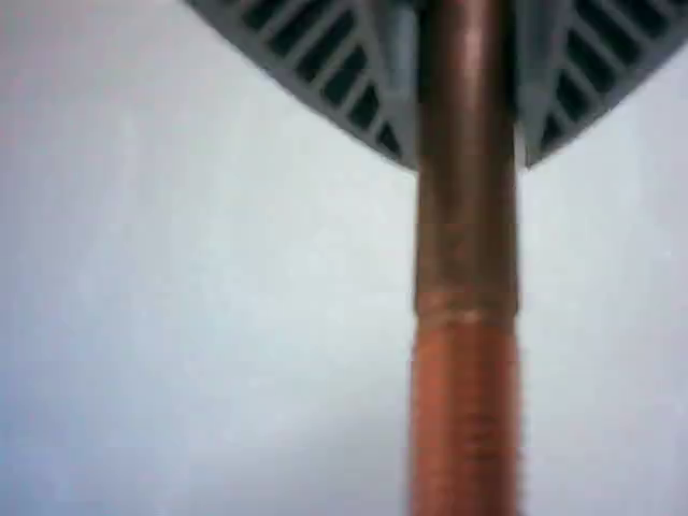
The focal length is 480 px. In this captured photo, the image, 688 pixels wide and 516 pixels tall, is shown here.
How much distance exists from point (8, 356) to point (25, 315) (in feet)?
0.076

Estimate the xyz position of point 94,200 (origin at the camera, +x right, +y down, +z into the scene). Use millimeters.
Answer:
(-91, -21, 178)

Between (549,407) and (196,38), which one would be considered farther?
(549,407)

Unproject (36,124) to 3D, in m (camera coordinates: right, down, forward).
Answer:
(-0.105, -0.046, 0.166)

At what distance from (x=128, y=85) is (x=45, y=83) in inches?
1.06

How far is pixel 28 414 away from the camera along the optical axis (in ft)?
0.708

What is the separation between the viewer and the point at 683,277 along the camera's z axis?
19.8cm

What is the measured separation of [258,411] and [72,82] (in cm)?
15.1

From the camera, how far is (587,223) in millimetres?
188

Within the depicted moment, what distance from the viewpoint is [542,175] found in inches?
7.11

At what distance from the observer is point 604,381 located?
0.219 m

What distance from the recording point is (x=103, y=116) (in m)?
0.167

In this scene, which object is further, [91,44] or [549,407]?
[549,407]

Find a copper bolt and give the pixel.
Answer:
(464, 324)

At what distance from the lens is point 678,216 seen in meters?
0.188

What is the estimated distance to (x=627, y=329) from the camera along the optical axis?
0.209 metres

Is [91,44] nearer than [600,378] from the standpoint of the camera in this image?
Yes

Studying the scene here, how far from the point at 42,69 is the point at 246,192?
0.250 feet
